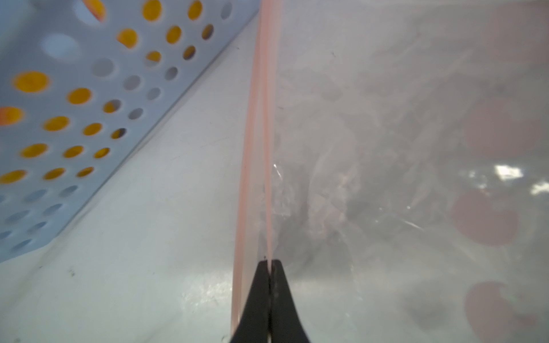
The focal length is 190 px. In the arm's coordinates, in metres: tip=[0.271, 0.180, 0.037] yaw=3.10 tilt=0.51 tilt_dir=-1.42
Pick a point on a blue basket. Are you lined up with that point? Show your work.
Blue basket: at (119, 59)
Where the gripper would land: (273, 253)
Error right in the picture ~ -0.065 m
Error up in the picture ~ 0.091 m
Picture right, in the arm's axes = (cos(yaw), sin(yaw)) = (cos(3.10), sin(3.10)) = (-0.999, 0.042)
Picture up, in the arm's axes = (-sin(yaw), cos(yaw)) = (-0.042, -0.999)
Move = error right * picture right + error up * picture up = -0.065 * (-0.999, 0.042) + 0.091 * (-0.042, -0.999) = (0.061, -0.094) m
New position = tip + move = (0.271, 0.180) + (0.061, -0.094) = (0.332, 0.086) m
Length of the move = sqrt(0.061**2 + (-0.094)**2) = 0.112 m
Lined up (within 0.02 m)? 0.112 >= 0.02, so no
